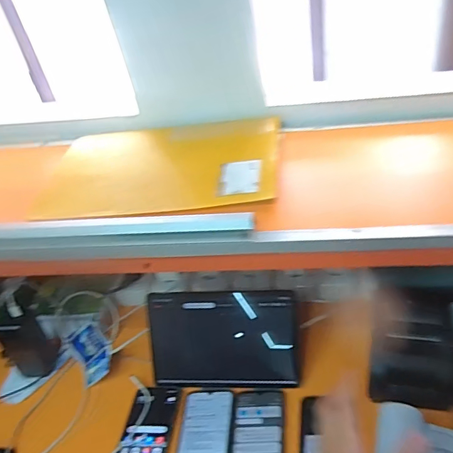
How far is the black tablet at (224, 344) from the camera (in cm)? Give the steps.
Endpoints: (150, 339), (300, 339)
True size ≈ 24.8 cm
Size in the image = 300 - 150 = 150 px
Focal length ≈ 420 px
Distance = focal length * true size / size in the image = 420 * 24.8 / 150 = 69.4 cm
